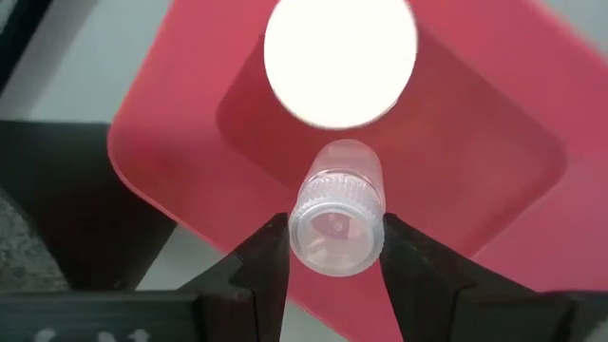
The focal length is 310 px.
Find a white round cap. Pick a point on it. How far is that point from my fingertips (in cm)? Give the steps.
Where the fingertips would meet: at (335, 227), depth: about 11.0 cm
White round cap: at (340, 43), depth: about 9.5 cm
Ahead = object depth - fingertip depth = 9.5 - 11.0 = -1.5 cm
Right of the fingertips: about 0.0 cm
Down from the fingertips: about -5.9 cm
Straight-line distance = sqrt(ahead^2 + right^2 + down^2) = sqrt((-1.5)^2 + 0.0^2 + (-5.9)^2) = 6.1 cm
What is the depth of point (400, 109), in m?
0.17
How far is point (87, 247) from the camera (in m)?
0.12
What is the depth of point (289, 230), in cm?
10.4
